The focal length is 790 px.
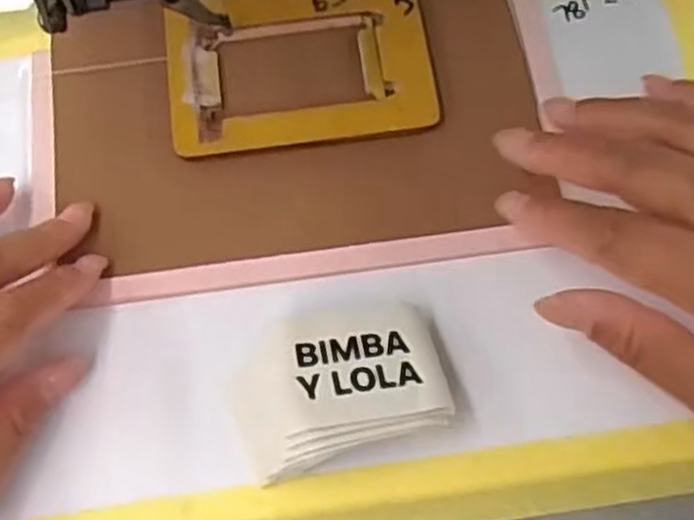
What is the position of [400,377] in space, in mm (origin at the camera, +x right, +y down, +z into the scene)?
(18, 39, 261)

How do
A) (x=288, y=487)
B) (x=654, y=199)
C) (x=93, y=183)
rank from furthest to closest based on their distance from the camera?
(x=93, y=183), (x=288, y=487), (x=654, y=199)

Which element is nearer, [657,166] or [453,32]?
[657,166]

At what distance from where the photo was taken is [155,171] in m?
0.312

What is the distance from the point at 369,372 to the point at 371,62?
13.5 centimetres

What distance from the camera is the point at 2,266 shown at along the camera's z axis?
0.265 metres

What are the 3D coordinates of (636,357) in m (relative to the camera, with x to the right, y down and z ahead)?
(0.090, 0.030, 0.246)

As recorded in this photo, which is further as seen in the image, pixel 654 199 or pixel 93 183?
pixel 93 183

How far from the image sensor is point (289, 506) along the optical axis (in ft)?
0.868

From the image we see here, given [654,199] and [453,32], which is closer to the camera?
[654,199]

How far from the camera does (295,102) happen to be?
323 millimetres

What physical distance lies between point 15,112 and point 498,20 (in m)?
0.209

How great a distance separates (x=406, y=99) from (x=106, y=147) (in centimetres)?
12.1

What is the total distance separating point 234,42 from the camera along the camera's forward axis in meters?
0.331

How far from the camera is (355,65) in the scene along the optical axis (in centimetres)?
32.8

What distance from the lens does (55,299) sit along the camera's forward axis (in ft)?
0.884

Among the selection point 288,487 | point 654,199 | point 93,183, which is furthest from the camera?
point 93,183

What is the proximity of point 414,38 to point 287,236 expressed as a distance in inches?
3.87

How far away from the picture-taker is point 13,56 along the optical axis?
350 millimetres

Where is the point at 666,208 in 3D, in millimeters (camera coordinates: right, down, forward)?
(96, -15, 240)

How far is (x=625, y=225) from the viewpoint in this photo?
0.244 meters

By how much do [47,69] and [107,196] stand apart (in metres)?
0.066

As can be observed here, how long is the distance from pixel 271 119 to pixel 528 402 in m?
0.147
